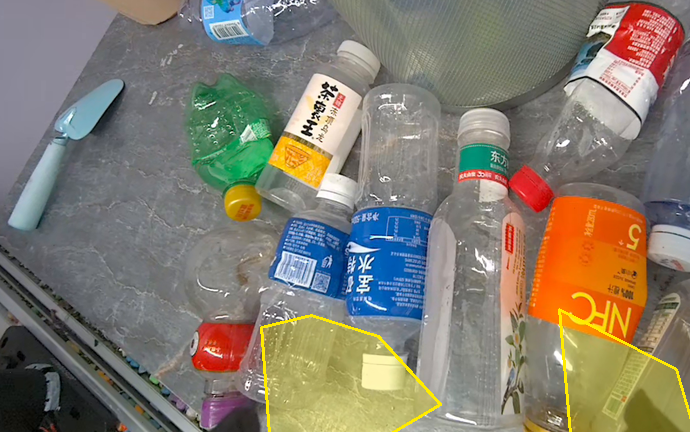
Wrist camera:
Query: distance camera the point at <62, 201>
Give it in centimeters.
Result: 61.5 cm.
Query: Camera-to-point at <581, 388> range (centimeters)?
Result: 23.9 cm.
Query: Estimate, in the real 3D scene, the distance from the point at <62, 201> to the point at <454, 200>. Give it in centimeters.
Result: 51.6 cm.
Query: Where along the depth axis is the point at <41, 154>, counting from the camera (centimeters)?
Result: 67.8 cm.
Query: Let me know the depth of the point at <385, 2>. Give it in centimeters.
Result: 24.6 cm.
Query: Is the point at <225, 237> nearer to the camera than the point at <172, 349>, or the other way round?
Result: The point at <225, 237>.
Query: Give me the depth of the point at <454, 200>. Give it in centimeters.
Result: 29.7 cm.
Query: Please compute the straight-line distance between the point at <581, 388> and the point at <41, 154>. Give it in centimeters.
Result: 71.0 cm.
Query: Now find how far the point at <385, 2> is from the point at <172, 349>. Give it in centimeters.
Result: 36.3 cm.
